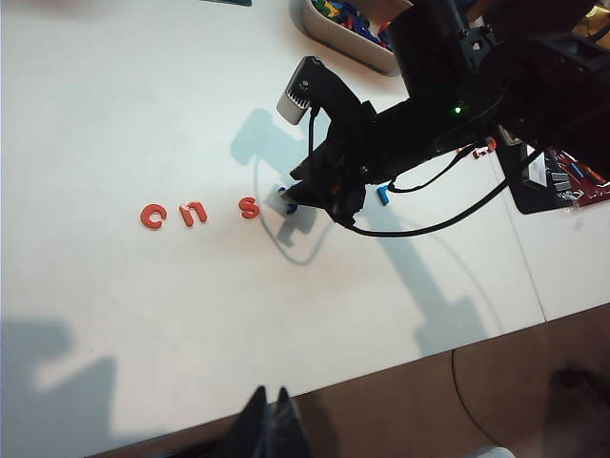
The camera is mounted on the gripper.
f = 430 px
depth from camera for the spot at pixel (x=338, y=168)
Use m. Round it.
0.38 meters
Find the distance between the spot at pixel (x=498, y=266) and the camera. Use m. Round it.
0.61 meters
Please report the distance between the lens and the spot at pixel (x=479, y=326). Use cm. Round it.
56 centimeters
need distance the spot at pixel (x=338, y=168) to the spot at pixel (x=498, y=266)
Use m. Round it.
0.34 meters
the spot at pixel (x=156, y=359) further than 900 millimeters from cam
no
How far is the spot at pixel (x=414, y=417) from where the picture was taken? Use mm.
1294 millimeters
